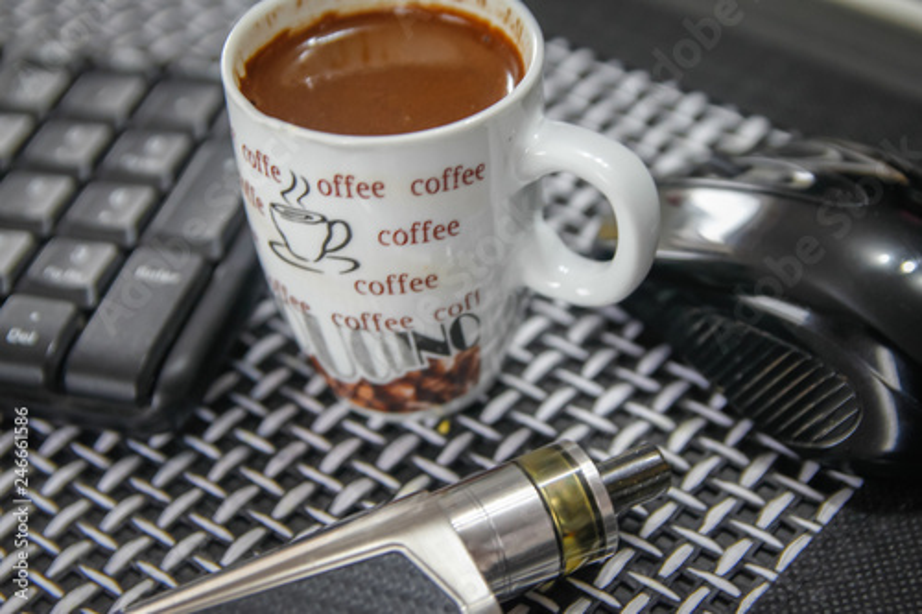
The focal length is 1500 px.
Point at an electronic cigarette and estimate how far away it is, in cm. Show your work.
Location: (445, 541)
Endpoints: (128, 611), (670, 478)
Size in the image = √((670 - 128)² + (611 - 478)²) = 558 px
Physical size ≈ 9.3 cm
Depth = focal length · physical size / size in the image = 1500 · 9.3 / 558 = 25.0 cm
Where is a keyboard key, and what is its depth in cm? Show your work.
Location: (135, 325)
Endpoints: (87, 393), (183, 255)
Size in the image = √((183 - 87)² + (393 - 255)²) = 168 px
Physical size ≈ 3.2 cm
Depth = focal length · physical size / size in the image = 1500 · 3.2 / 168 = 28.6 cm
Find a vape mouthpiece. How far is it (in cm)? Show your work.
Location: (635, 476)
Endpoints: (605, 489), (666, 463)
Size in the image = √((666 - 605)² + (489 - 463)²) = 66 px
Physical size ≈ 1.2 cm
Depth = focal length · physical size / size in the image = 1500 · 1.2 / 66 = 27.3 cm
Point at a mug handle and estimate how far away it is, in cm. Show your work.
Location: (624, 201)
Endpoints: (583, 128), (598, 305)
Size in the image = √((598 - 583)² + (305 - 128)²) = 178 px
Physical size ≈ 3.2 cm
Depth = focal length · physical size / size in the image = 1500 · 3.2 / 178 = 27.0 cm
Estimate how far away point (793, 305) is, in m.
0.273
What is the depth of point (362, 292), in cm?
27.2
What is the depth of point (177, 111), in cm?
32.4
